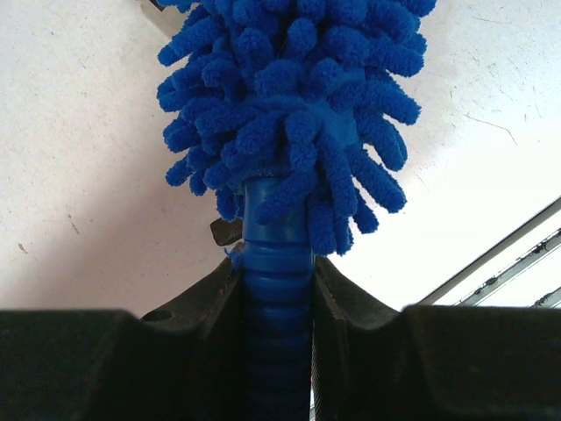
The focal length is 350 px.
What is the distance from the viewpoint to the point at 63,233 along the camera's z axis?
0.935ft

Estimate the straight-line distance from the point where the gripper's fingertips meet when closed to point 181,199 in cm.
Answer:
13.9

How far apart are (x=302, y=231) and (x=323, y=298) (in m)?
0.027

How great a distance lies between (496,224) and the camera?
227 millimetres

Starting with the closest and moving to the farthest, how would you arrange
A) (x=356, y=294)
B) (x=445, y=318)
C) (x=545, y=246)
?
(x=445, y=318), (x=356, y=294), (x=545, y=246)

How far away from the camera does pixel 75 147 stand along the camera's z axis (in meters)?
0.276

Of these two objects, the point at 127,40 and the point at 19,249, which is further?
the point at 19,249

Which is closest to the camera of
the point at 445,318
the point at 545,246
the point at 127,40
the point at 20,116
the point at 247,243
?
the point at 445,318

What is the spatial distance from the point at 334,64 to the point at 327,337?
7.2 cm

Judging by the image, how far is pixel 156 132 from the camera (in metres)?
0.263

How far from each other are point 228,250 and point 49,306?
0.172m

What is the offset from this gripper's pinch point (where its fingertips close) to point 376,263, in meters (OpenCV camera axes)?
(0.069, 0.020, 0.094)

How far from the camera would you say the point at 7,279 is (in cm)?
29.9

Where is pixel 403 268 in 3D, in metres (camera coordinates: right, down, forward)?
(0.086, 0.041, 0.240)

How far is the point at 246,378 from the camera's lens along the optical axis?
112mm

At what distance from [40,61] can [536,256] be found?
1.299ft

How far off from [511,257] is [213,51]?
22.8cm

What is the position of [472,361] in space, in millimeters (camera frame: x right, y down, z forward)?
(18, 14, 31)

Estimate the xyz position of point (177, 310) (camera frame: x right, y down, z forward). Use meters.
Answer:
(-0.024, 0.023, 0.078)

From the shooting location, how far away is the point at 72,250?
28.5 centimetres

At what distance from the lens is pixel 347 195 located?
0.329 ft

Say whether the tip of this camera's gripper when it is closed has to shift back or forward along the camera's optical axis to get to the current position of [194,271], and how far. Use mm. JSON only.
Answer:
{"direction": "forward", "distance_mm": 118}

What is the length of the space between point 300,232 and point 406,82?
0.169m

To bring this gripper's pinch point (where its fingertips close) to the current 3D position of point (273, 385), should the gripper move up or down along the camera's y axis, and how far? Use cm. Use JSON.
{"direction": "down", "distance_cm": 3.8}

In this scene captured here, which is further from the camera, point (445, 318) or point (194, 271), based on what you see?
point (194, 271)

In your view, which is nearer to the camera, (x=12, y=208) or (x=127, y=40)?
(x=127, y=40)

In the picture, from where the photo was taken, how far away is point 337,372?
0.234 feet
